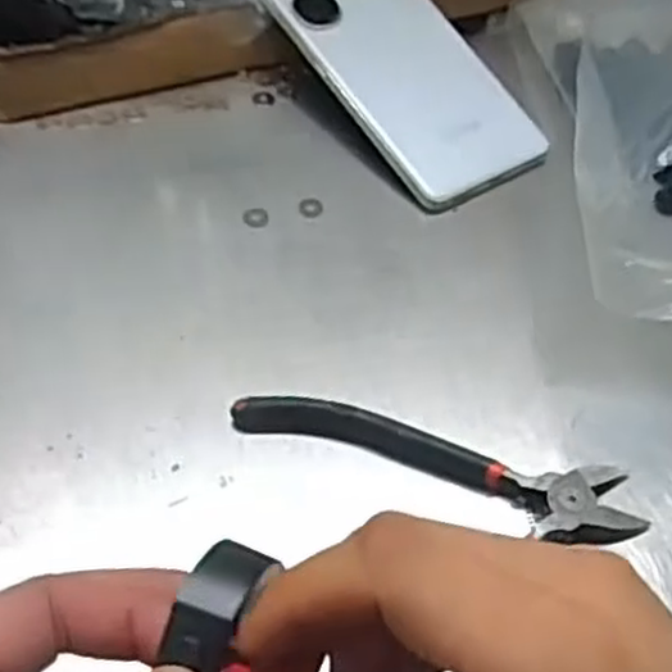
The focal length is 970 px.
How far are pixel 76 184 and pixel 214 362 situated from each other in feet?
0.406

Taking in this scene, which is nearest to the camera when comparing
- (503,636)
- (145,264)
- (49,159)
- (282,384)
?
(503,636)

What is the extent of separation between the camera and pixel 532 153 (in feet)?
1.520

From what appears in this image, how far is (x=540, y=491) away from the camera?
34.1 cm

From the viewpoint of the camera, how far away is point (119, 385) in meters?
0.382

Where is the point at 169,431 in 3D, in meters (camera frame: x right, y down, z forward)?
(-0.062, 0.036, 0.369)

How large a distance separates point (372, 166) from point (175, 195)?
0.092 metres

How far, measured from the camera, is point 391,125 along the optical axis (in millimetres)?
467

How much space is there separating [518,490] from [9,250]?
0.237 m

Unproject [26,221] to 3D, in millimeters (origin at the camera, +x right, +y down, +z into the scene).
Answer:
(-134, -49, 439)

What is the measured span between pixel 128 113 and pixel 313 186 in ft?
0.352

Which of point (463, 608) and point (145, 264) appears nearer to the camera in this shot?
point (463, 608)

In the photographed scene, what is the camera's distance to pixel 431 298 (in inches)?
16.29

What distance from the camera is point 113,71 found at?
1.633 ft

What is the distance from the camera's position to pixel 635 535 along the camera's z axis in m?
0.335

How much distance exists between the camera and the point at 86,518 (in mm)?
339

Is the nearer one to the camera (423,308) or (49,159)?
(423,308)

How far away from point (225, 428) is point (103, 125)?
0.638 feet

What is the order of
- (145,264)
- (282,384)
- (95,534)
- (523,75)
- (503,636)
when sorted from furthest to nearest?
(523,75), (145,264), (282,384), (95,534), (503,636)

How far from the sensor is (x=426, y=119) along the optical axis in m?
0.470

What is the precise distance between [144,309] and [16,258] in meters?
0.061

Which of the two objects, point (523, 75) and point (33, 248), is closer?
point (33, 248)

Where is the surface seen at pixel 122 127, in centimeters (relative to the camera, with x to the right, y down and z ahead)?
(-10.2, -10.0, 49.1)
